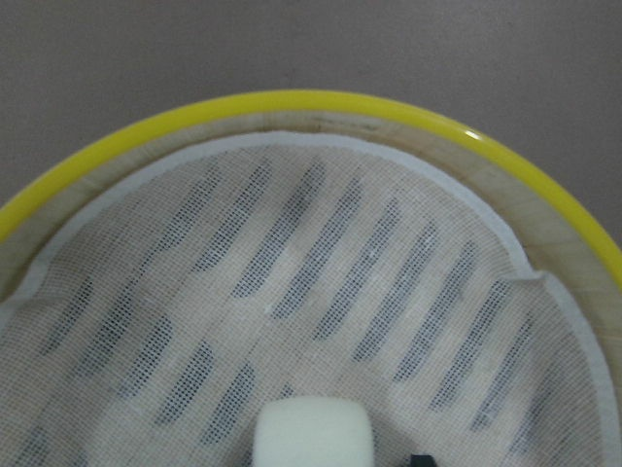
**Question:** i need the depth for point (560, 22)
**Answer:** 202 millimetres

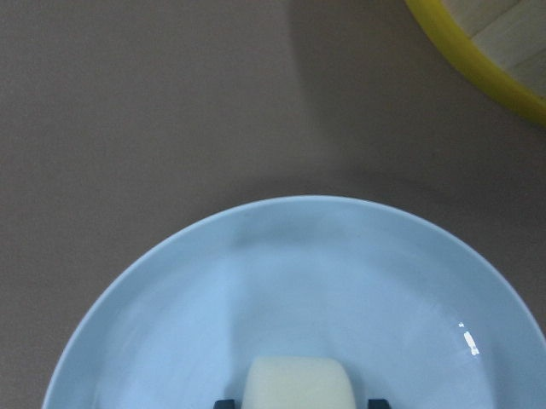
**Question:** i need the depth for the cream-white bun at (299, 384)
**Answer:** 132 millimetres

